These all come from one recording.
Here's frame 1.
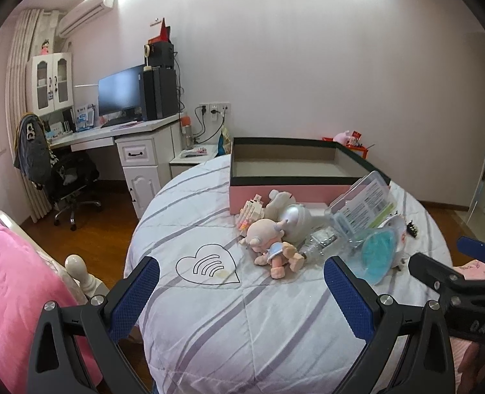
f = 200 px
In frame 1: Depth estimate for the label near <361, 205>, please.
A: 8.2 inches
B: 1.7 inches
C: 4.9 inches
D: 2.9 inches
A
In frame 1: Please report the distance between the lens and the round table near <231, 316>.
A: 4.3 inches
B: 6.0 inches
B
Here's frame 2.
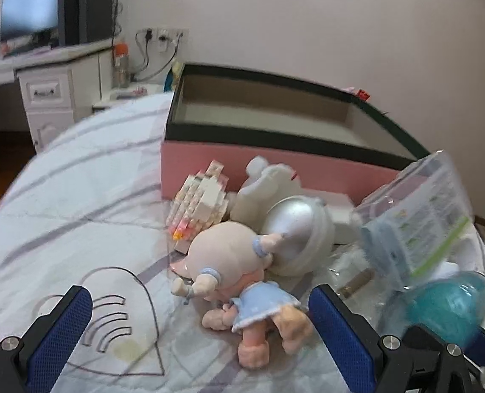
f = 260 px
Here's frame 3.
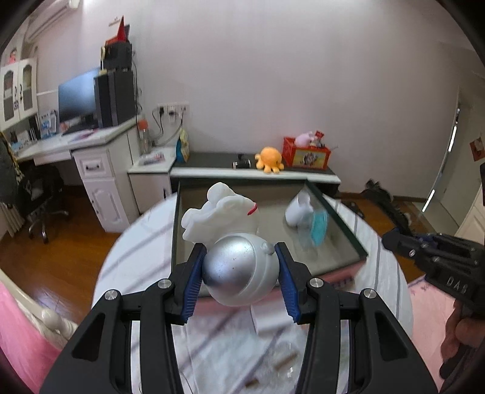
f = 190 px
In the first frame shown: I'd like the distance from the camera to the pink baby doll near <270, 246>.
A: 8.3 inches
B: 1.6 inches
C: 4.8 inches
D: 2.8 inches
A
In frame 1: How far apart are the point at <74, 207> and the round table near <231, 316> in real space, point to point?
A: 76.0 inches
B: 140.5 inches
A
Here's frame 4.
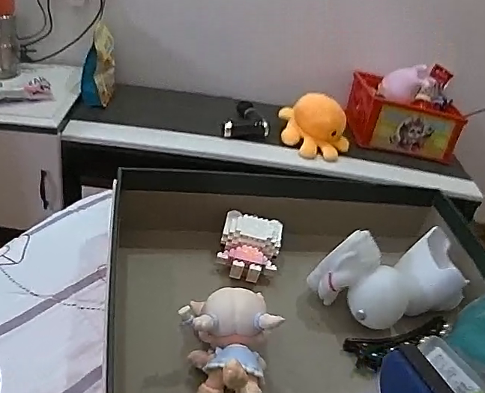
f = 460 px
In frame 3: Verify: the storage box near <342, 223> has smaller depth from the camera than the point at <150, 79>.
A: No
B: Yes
B
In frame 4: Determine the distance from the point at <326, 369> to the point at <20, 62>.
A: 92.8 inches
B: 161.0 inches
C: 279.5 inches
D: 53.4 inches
D
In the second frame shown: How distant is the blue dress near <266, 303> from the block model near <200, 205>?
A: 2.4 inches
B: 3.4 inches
A
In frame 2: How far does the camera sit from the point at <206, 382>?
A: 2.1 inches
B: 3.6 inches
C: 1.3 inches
B
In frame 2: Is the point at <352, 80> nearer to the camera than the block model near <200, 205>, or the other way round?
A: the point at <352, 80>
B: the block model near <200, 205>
B
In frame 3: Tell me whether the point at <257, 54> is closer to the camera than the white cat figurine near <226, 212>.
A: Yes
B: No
B
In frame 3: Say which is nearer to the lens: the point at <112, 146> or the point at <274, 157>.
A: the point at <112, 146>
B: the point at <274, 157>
A
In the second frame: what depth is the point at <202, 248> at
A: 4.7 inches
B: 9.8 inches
A
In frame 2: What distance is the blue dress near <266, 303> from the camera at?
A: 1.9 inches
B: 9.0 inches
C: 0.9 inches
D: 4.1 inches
D
